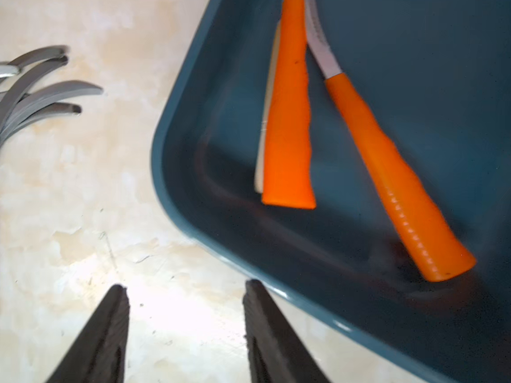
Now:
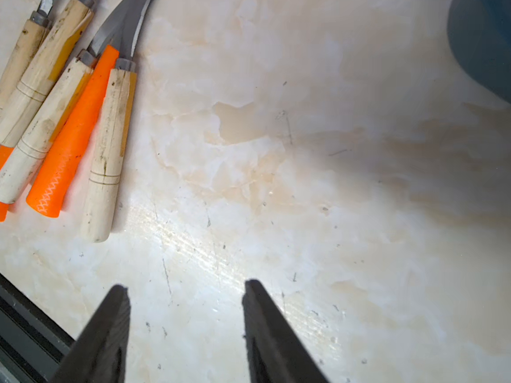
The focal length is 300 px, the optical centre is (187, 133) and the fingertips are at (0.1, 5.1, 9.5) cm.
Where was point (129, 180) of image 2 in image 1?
out of view
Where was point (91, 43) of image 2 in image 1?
out of view
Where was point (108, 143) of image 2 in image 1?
out of view
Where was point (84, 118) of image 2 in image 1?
out of view
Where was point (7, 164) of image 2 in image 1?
out of view
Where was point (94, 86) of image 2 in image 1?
out of view
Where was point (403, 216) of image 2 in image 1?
[191, 300]
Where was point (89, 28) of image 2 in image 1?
out of view
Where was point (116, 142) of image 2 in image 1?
out of view
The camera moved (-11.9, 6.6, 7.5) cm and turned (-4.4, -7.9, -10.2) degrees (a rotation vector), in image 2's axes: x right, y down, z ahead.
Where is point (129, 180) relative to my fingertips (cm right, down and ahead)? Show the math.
In image 1: out of view, so can't triangulate
Depth by eye ≈ 25.0 cm
Right of the camera ≈ -4.8 cm
Down from the camera ≈ 3.6 cm
From the fingertips = (right, down, depth) − fingertips = (-4.8, 3.6, 25.0) − (0.1, 5.1, 9.5) = (-4.9, -1.5, 15.5) cm
Between the fingers? no
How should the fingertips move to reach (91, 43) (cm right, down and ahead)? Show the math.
In image 1: out of view, so can't triangulate
Depth by eye ≈ 25.9 cm
Right of the camera ≈ -8.3 cm
Down from the camera ≈ -7.2 cm
From the fingertips = (right, down, depth) − fingertips = (-8.3, -7.2, 25.9) − (0.1, 5.1, 9.5) = (-8.4, -12.3, 16.4) cm
Between the fingers? no
